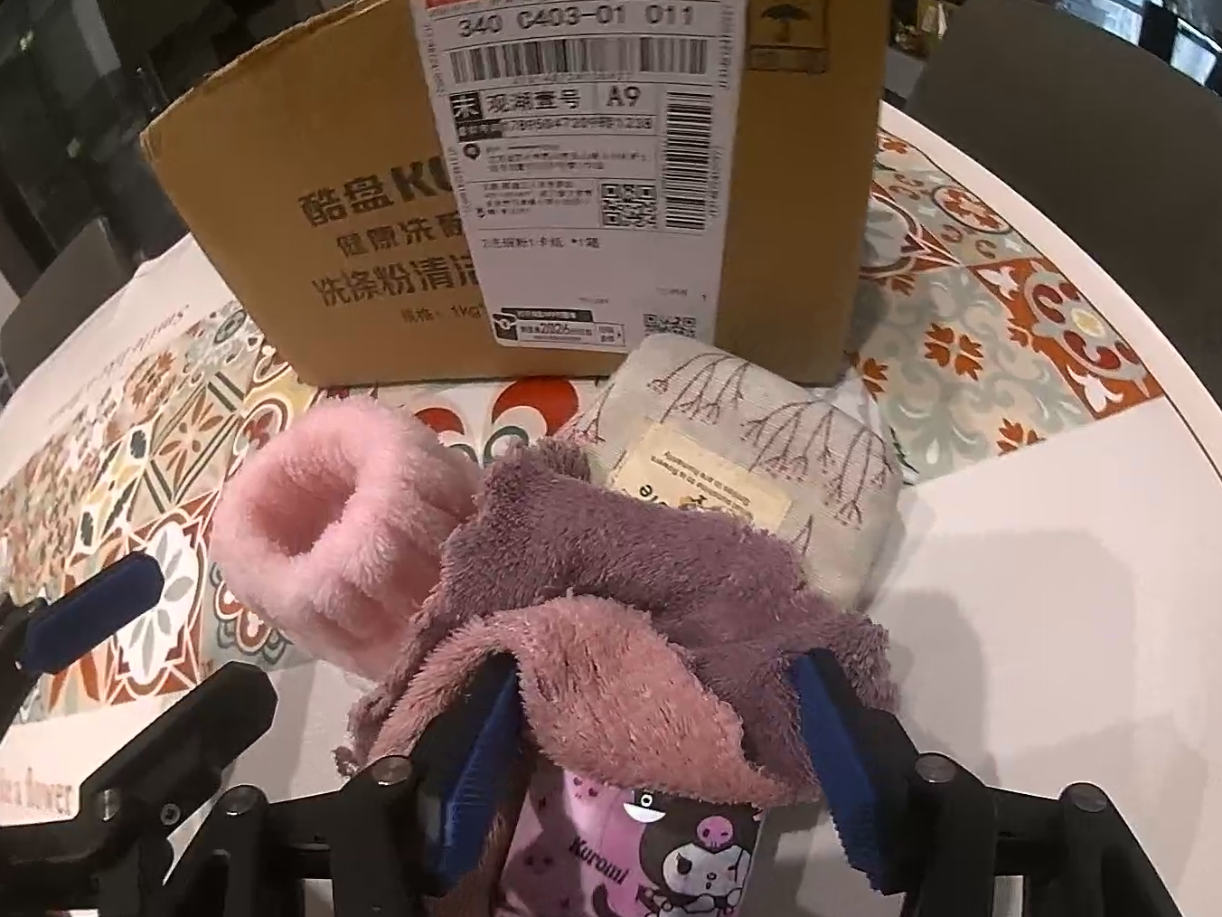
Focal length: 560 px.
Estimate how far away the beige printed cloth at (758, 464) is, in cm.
15.5
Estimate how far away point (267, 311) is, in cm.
16.7
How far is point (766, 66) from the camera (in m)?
0.089
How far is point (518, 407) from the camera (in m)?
0.194
